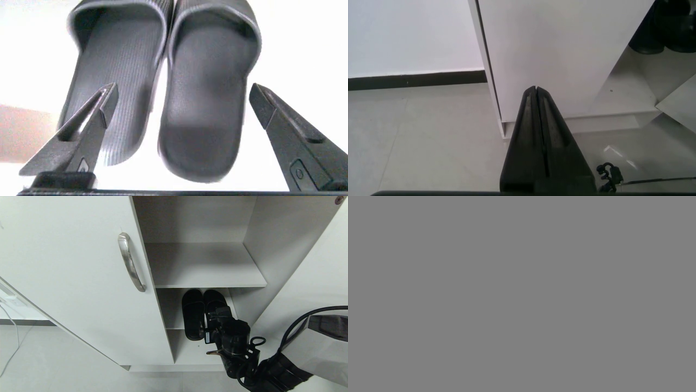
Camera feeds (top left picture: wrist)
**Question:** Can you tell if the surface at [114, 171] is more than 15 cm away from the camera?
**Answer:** Yes.

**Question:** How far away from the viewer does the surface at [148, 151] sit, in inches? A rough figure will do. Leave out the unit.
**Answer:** 11

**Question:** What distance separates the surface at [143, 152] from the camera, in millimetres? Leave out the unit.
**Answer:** 273

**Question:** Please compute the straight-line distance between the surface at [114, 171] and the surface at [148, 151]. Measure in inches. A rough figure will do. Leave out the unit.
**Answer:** 2

